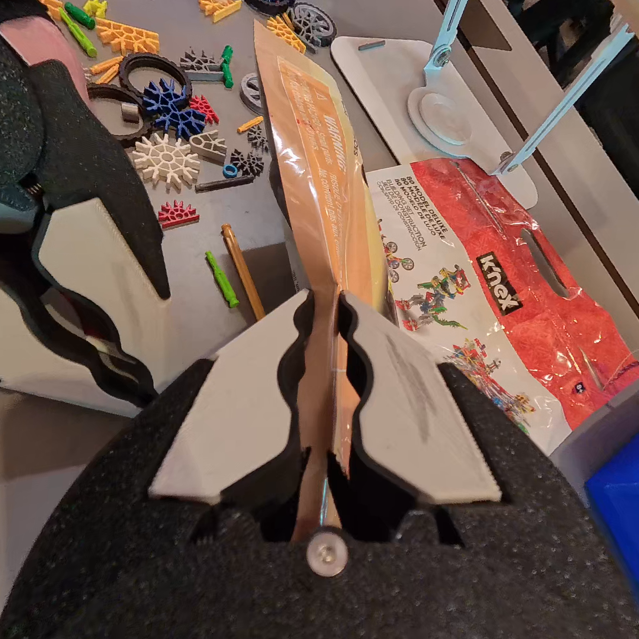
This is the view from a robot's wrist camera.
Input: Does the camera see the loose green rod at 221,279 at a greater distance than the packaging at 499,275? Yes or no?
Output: no
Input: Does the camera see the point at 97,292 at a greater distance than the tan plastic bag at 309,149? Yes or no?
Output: no
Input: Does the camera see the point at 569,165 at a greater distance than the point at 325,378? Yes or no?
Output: yes
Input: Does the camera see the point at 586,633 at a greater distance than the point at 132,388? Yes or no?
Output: no
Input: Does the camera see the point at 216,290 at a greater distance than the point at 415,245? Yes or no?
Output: no
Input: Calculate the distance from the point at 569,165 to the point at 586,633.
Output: The distance is about 530 millimetres.
